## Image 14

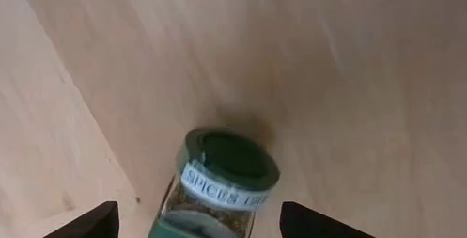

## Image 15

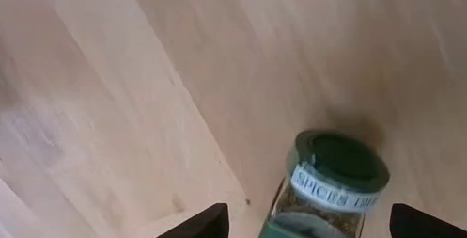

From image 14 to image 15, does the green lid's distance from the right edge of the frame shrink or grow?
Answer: Shrink.
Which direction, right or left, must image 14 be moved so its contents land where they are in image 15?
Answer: Right.
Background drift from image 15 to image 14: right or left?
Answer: Left.
